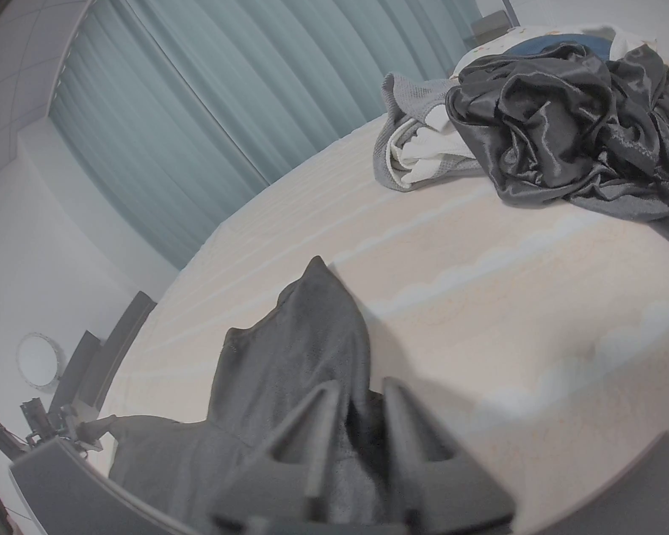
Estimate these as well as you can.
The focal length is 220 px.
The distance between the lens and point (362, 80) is 40.3 in.
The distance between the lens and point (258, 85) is 42.7 in.
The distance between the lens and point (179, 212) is 68.4 in.
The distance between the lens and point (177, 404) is 8.5 in.
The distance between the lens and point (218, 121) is 48.9 in.
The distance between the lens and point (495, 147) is 4.9 in.
